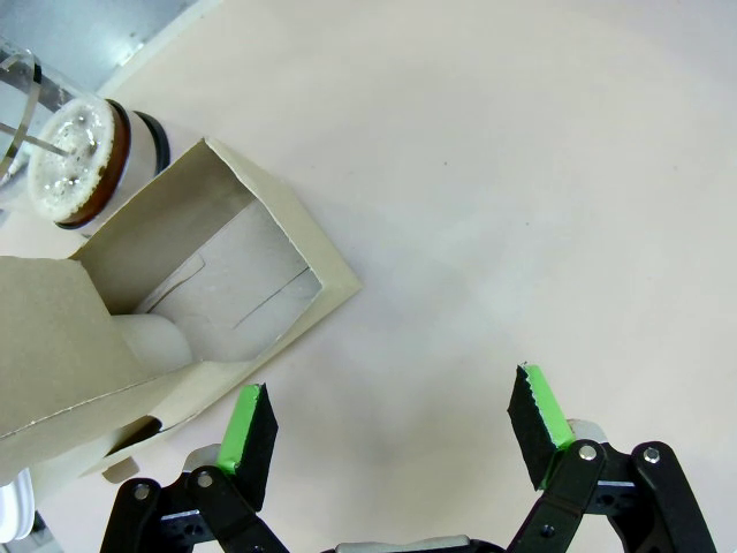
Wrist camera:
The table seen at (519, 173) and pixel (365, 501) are 22.1 cm apart.
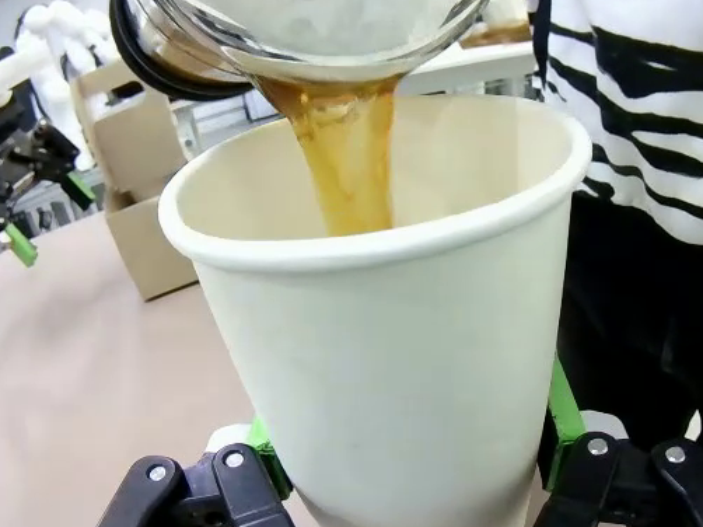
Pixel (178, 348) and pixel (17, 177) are 22.3 cm apart.
